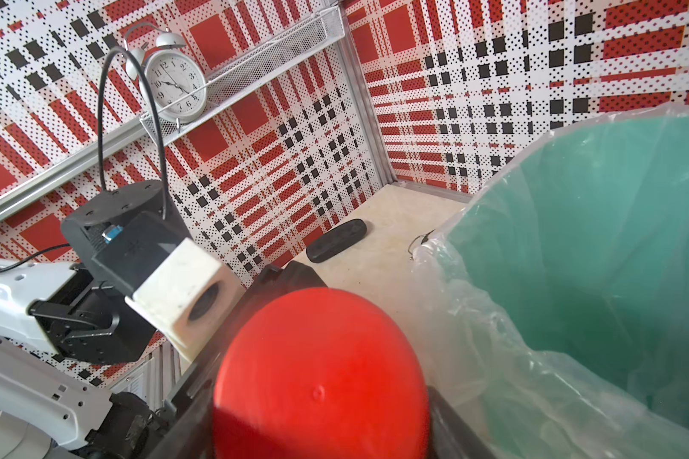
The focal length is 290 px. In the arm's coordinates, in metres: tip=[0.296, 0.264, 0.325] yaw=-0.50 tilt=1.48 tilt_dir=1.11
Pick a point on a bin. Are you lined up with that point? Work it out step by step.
Bin: pixel (612, 222)
Spot straight below the gripper: (317, 415)
Error right in the picture: about 0.230 m
Error up in the picture: about 0.173 m
Picture right, in the arm's axes = (cos(yaw), sin(yaw)) = (cos(-0.50), sin(-0.50)) = (0.878, -0.479)
Picture up, in the arm's axes = (-sin(yaw), cos(yaw)) = (0.479, 0.878)
Move = error right * picture right + error up * picture up = 0.230 * (0.878, -0.479) + 0.173 * (0.479, 0.878) = (0.285, 0.042) m
Goal = tip + move = (0.296, 0.264) + (0.285, 0.042) = (0.581, 0.306) m
Distance to move = sqrt(0.285^2 + 0.042^2) = 0.288 m
Lined up (within 0.02 m)? 0.288 >= 0.02, so no
